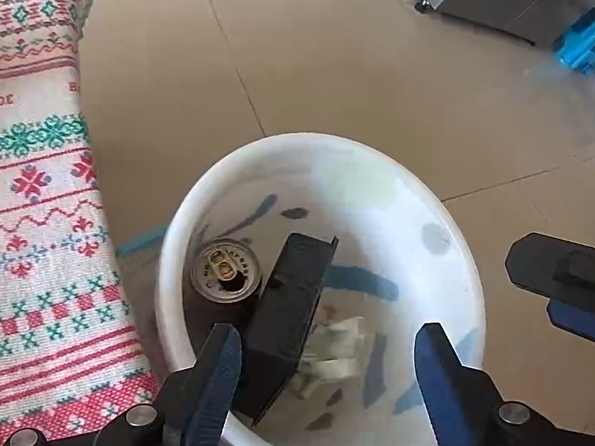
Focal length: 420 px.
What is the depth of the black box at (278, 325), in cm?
24.6
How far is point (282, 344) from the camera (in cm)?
23.4
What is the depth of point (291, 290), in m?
0.261
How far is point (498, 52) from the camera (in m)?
1.286
